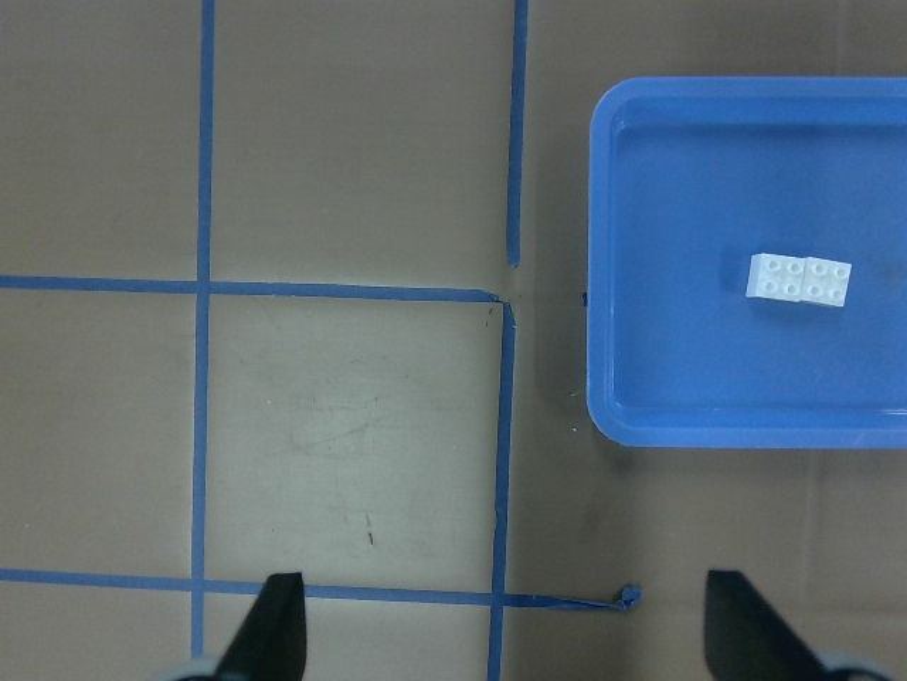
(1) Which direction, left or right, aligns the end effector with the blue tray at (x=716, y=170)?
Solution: right
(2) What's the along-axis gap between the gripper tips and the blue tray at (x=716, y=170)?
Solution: 35.9 cm
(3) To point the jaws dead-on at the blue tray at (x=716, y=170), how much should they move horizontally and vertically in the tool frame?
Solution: 18.2 cm to the right, then 14.9 cm up
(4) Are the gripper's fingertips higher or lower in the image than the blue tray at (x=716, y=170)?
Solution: lower
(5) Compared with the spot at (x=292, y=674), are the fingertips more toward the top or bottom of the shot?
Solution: top
